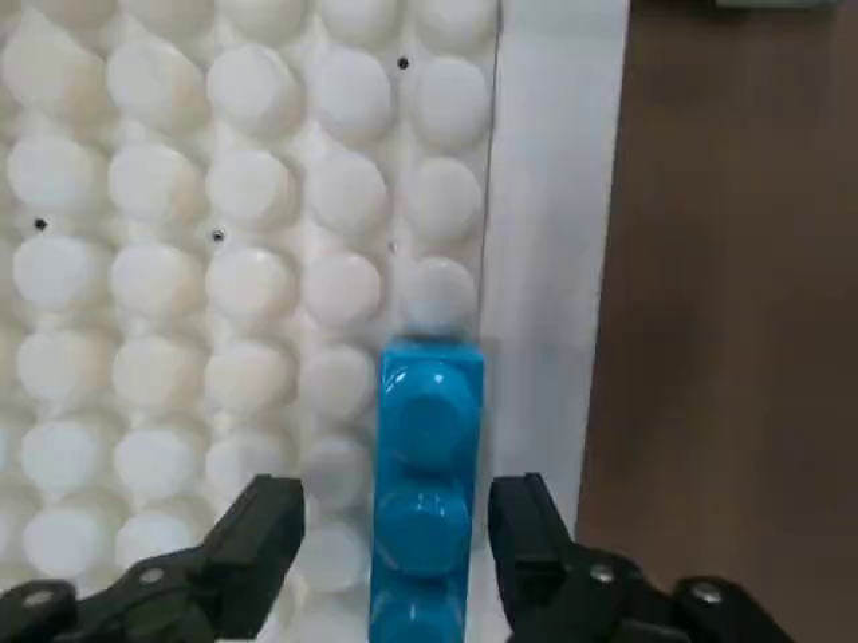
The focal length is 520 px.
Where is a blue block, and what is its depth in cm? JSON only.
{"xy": [425, 457], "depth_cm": 13.8}
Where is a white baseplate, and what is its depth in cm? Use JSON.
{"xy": [203, 241], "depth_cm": 17.7}
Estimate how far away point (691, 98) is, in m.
0.192
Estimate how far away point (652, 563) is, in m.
0.217
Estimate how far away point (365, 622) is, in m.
0.189
